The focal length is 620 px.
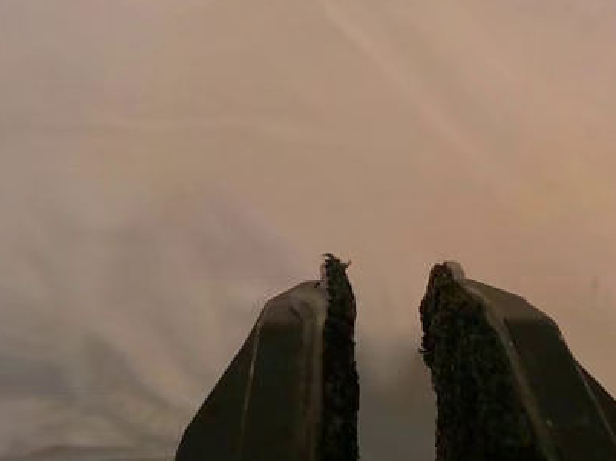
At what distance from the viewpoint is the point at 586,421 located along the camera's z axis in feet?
0.209

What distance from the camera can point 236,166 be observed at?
18.9 cm

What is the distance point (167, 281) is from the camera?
19.1cm

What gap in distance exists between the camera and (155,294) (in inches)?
7.57

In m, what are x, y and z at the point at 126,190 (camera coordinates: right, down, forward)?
(-0.056, -0.012, 0.195)

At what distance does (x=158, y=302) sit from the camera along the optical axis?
0.629ft

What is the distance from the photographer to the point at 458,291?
3.45 inches

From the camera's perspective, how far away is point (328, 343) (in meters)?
0.080

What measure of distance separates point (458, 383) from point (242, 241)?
0.113 m

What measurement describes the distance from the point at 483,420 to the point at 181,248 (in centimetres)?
13.4

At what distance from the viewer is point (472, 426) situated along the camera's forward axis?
76mm

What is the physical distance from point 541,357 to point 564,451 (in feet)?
0.043

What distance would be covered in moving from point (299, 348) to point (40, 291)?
14.8 centimetres

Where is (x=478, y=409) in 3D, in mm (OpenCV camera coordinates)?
(21, 22, 74)

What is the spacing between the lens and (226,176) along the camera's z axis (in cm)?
19.0

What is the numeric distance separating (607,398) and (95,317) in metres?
0.163

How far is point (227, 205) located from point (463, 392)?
121 millimetres

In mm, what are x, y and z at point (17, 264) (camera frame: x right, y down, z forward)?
(-93, 11, 200)
